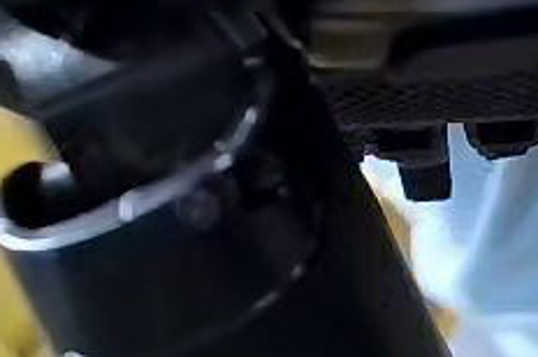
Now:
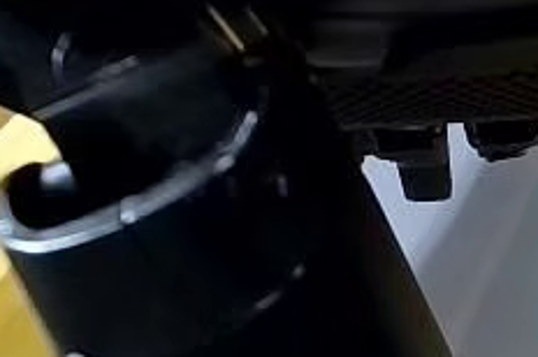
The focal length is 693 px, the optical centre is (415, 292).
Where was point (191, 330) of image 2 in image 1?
on the gripper
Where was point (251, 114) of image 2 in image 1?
on the gripper
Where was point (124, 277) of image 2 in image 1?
on the gripper
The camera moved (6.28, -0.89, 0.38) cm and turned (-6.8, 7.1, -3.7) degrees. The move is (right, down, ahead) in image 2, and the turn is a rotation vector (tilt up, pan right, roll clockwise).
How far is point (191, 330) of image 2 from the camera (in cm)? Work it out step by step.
Same point in image 1: it moves with the camera, so can't triangulate
Estimated depth ≈ 5.2 cm
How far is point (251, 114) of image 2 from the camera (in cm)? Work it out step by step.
Same point in image 1: it moves with the camera, so can't triangulate
Estimated depth ≈ 5.1 cm
